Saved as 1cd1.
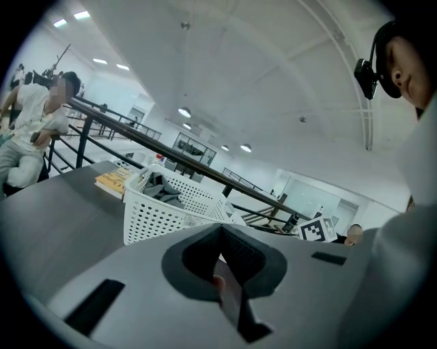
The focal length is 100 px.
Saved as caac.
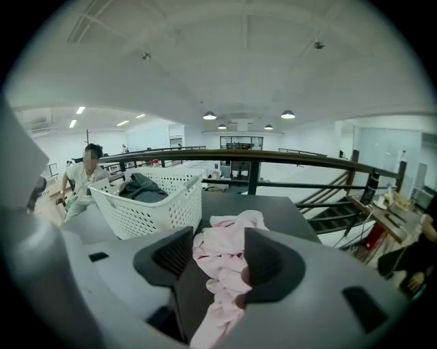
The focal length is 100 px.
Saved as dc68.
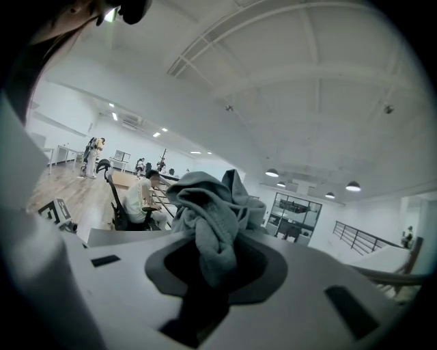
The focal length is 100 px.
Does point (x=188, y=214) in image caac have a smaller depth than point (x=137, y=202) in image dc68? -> yes
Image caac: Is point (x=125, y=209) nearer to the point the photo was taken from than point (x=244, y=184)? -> yes
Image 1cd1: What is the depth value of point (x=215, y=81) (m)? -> around 2.77 metres
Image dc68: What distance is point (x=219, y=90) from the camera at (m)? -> around 2.26 metres
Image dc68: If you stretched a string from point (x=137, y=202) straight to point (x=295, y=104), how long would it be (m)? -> around 3.81 metres
